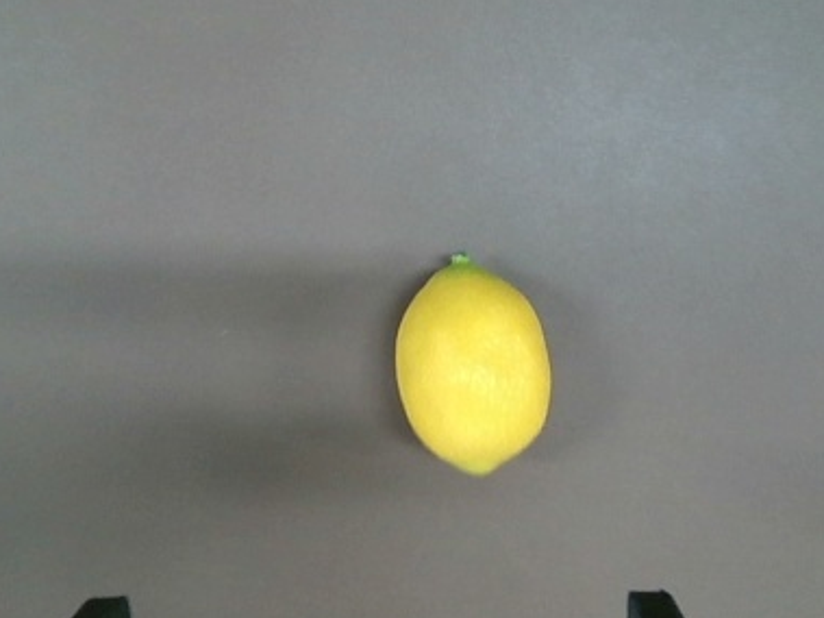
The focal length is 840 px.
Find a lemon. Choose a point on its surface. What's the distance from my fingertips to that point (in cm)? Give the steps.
Where the fingertips would meet: at (382, 605), depth: about 16.4 cm
Lemon: at (472, 373), depth: about 34.5 cm
Ahead = object depth - fingertip depth = 34.5 - 16.4 = 18.1 cm
Right of the fingertips: about 2.5 cm
Down from the fingertips: about -3.0 cm
Straight-line distance = sqrt(ahead^2 + right^2 + down^2) = sqrt(18.1^2 + 2.5^2 + (-3.0)^2) = 18.5 cm
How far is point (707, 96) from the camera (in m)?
0.38
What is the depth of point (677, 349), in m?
0.40
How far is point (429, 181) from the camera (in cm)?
38.8
